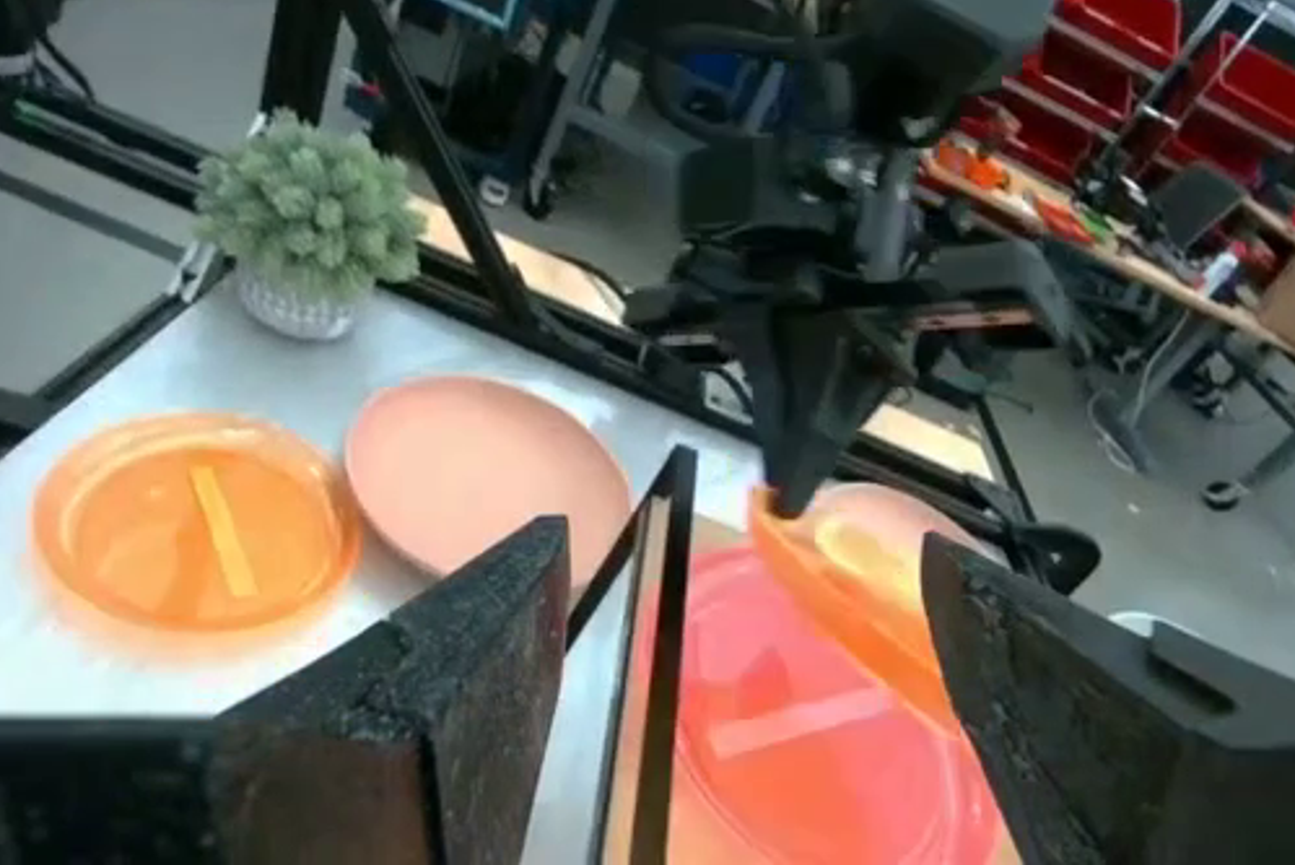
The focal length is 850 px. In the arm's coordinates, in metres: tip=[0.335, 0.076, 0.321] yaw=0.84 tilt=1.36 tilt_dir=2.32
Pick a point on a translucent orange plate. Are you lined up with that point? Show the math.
Translucent orange plate: pixel (195, 526)
Where the gripper would land if it went straight down: below the image
Error right in the image ≈ -0.154 m
Error up in the image ≈ 0.254 m
Image right, in the arm's axes = (cos(yaw), sin(yaw)) = (cos(0.84), sin(0.84)) = (0.667, 0.745)
Image up, in the arm's axes = (-sin(yaw), cos(yaw)) = (-0.745, 0.667)
Move = error right * image right + error up * image up = -0.154 * (0.667, 0.745) + 0.254 * (-0.745, 0.667) = (-0.292, 0.055) m
Goal = tip + move = (0.335, 0.076) + (-0.292, 0.055) = (0.043, 0.131) m
Length of the move = sqrt((-0.292)^2 + 0.055^2) = 0.297 m
Lined up (within 0.02 m)? 0.297 >= 0.02, so no
